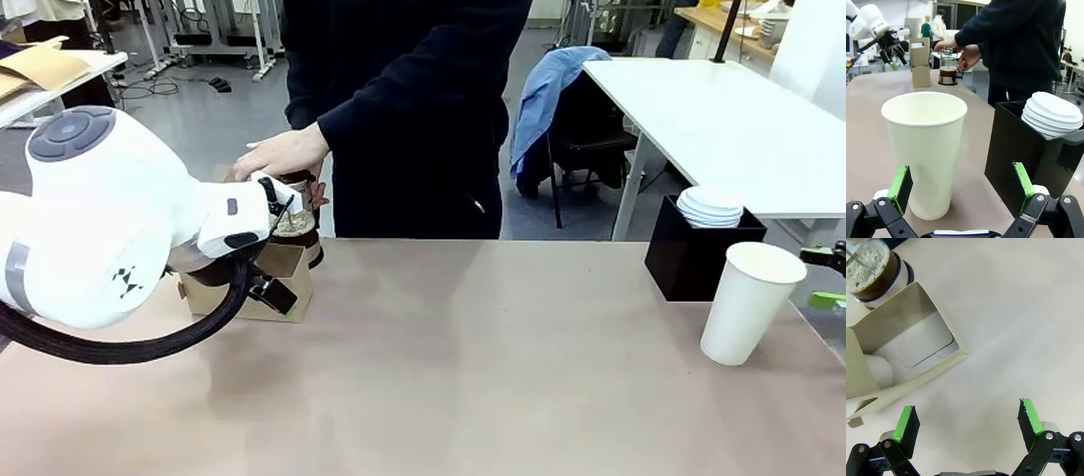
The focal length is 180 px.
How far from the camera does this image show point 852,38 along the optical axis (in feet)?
2.12

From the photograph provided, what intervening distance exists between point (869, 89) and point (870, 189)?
61.5 centimetres

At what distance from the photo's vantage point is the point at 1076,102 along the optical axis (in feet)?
12.90

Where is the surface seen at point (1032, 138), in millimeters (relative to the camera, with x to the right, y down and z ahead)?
(80, 23, 204)

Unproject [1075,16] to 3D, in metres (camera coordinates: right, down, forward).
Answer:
(4.228, -3.840, 5.095)

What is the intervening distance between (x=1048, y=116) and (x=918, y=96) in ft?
0.55

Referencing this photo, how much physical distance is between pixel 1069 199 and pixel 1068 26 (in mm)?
7747

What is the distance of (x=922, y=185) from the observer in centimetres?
18.4

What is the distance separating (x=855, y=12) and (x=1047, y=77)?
93.8 centimetres

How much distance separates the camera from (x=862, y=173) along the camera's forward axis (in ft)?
0.96

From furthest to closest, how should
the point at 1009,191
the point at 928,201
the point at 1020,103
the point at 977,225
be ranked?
the point at 1020,103
the point at 1009,191
the point at 977,225
the point at 928,201

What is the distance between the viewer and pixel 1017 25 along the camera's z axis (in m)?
0.52

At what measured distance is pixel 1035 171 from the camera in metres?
0.20

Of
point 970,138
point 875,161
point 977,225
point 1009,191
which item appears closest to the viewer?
point 977,225

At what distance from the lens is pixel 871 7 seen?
0.61 meters

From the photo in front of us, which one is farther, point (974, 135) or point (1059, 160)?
point (974, 135)

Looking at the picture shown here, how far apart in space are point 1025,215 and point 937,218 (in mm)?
193

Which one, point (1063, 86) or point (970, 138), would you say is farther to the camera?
point (1063, 86)

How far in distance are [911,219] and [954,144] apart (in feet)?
0.47

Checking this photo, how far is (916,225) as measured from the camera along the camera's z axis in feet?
0.71

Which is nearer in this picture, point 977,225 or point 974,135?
point 977,225

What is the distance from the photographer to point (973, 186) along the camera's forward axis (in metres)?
0.30

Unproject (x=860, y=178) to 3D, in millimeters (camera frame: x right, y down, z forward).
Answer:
(-193, 110, 282)
